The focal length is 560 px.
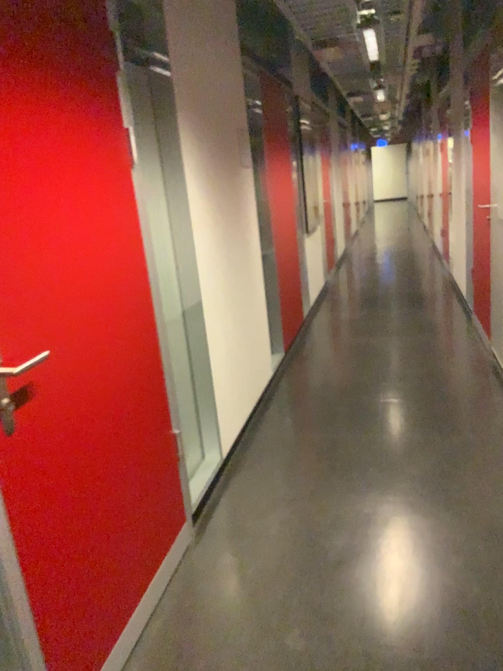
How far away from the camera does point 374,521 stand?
2.32m

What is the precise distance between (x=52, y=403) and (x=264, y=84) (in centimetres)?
329

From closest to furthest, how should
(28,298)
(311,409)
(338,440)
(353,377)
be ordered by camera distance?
(28,298), (338,440), (311,409), (353,377)

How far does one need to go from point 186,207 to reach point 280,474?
136cm

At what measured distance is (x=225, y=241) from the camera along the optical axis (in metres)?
3.07

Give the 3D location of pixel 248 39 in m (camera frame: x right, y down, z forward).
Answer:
(-0.01, -1.90, 3.72)

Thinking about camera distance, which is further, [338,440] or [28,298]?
[338,440]

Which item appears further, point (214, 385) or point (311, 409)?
point (311, 409)

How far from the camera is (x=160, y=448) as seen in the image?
6.91 ft

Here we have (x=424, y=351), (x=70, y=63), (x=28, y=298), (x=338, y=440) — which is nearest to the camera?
(x=28, y=298)

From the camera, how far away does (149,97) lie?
233 cm

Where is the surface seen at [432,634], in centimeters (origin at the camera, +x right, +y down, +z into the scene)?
(56, 94, 174)

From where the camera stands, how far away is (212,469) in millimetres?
2705

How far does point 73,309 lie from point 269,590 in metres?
1.21

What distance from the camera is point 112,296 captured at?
1808mm

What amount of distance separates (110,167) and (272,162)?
2703 mm

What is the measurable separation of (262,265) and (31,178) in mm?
2560

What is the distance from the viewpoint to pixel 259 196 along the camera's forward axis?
395 centimetres

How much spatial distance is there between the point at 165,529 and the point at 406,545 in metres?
0.92

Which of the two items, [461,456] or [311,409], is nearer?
[461,456]

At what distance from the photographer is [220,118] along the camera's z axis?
3.04 meters

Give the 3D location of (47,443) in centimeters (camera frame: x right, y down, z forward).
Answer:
(-51, 29, 142)

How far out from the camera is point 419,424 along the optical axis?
3121mm
